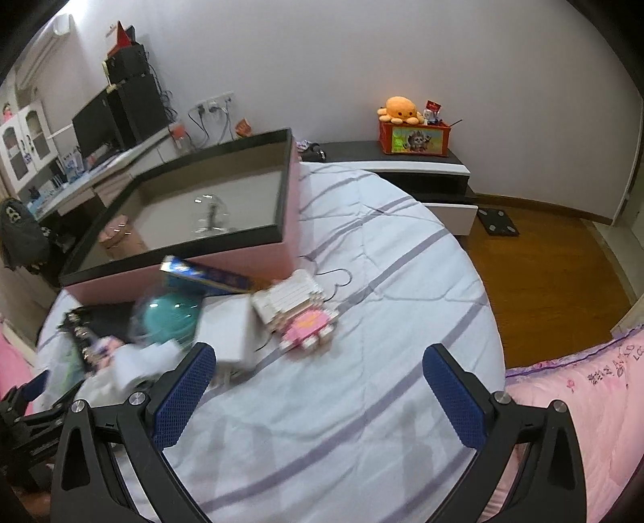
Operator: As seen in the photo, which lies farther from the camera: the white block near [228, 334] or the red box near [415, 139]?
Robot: red box
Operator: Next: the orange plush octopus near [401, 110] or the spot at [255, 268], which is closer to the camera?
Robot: spot at [255, 268]
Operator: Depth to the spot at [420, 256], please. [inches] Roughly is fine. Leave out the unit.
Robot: 8
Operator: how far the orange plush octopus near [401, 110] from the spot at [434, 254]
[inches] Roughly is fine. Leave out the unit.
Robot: 40
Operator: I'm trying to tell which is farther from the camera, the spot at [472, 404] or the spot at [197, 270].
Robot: spot at [197, 270]
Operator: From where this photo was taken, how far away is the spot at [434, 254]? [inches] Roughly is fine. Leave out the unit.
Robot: 8
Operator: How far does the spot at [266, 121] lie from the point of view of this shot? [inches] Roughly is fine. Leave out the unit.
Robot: 45
